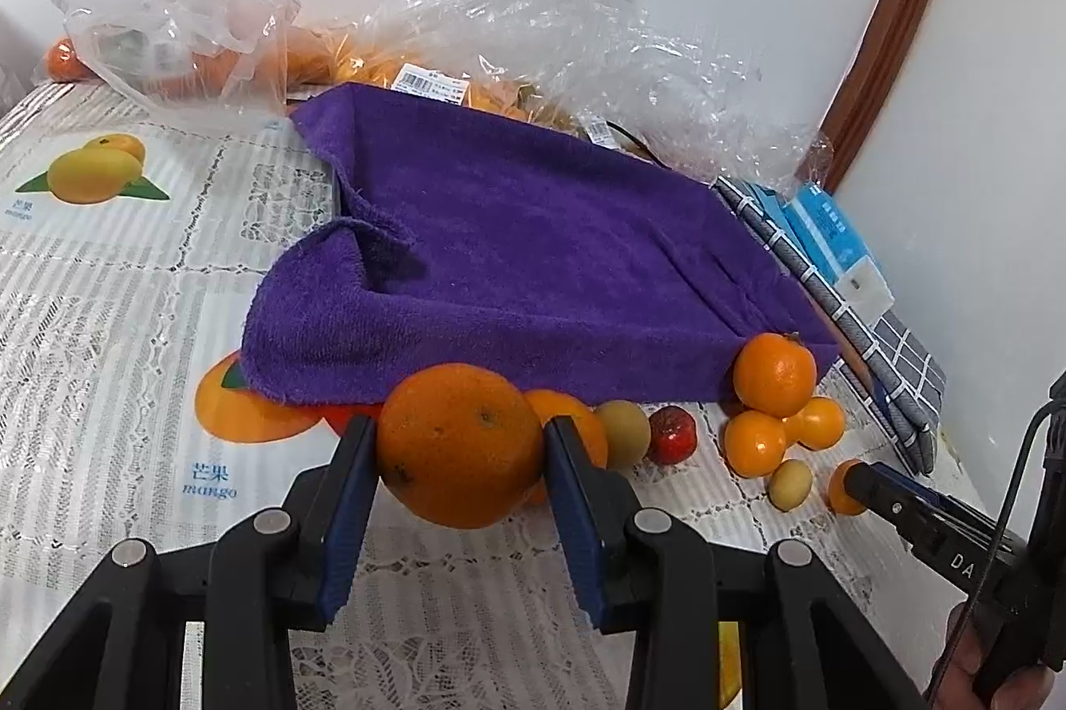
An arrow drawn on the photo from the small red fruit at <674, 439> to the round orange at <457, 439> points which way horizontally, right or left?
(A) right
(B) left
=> (B)
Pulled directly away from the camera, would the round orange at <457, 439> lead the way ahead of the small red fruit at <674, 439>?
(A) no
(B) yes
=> (A)
